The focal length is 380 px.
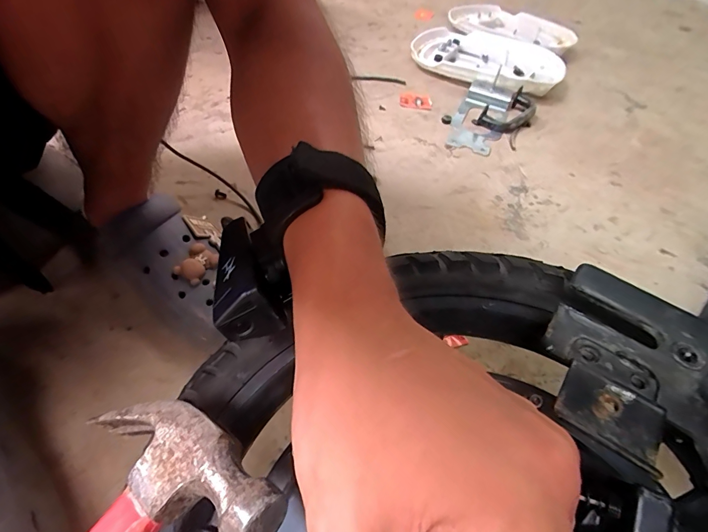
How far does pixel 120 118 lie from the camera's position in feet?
0.861

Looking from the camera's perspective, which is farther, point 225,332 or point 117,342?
point 117,342

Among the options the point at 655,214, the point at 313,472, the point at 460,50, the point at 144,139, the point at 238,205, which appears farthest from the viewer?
the point at 460,50

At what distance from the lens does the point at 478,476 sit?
0.298 ft

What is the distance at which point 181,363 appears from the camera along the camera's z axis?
0.382 metres

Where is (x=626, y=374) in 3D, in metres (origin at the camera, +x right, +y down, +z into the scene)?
(0.117, 0.047, 0.162)

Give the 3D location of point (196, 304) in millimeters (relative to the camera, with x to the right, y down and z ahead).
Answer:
(-156, 38, 374)

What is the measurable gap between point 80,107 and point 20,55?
38 mm

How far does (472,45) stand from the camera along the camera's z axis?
93.6 centimetres

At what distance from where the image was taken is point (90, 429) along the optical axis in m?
0.334

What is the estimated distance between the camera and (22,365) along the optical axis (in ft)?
1.196

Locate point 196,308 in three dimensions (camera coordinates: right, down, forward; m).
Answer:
(-0.155, 0.041, 0.372)

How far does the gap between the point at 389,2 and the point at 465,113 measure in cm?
64.7

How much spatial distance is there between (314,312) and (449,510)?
0.073m

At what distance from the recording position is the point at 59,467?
314mm

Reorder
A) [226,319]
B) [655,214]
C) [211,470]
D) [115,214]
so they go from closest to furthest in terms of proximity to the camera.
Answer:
[211,470] < [226,319] < [115,214] < [655,214]

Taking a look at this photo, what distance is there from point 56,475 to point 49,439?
0.032 metres

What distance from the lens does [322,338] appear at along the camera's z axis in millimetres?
129

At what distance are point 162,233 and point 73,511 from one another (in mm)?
245

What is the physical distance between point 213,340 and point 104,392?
0.107 metres

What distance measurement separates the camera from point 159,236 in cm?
38.7

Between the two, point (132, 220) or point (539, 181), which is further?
point (539, 181)

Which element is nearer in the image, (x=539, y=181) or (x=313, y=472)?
(x=313, y=472)
